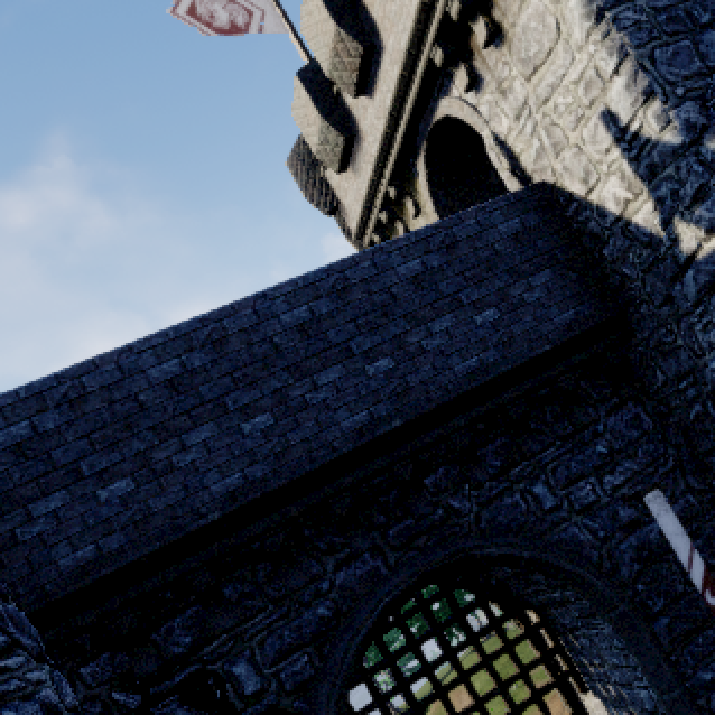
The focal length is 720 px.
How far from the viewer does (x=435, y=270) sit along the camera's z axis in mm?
11000

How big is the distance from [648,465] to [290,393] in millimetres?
5763

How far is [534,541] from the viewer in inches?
394

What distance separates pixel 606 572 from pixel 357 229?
1128 cm

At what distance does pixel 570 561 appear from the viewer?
32.4 ft

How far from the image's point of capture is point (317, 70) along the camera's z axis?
1707 cm

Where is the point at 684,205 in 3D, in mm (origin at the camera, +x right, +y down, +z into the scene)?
(4361, -2000, 9302)

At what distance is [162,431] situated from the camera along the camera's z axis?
953 centimetres

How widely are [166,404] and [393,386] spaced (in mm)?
2983

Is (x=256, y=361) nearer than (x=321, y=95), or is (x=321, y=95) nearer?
(x=256, y=361)

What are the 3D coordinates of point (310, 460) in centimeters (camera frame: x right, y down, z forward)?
(-58, 141, 965)

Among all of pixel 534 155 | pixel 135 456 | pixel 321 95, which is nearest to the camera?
pixel 135 456

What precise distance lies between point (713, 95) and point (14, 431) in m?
9.77

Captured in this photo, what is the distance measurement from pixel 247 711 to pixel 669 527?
20.4 feet

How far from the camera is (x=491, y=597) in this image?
1263cm

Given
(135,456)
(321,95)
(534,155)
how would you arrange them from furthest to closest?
1. (321,95)
2. (534,155)
3. (135,456)

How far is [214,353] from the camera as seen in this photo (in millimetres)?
10010

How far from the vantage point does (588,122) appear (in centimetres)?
1052

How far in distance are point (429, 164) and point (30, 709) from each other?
40.1ft

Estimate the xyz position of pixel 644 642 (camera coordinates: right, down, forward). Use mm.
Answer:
(4208, 4180, 9610)

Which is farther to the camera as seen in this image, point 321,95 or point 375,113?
point 321,95

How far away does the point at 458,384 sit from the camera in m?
10.4

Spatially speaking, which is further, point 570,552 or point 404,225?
point 404,225
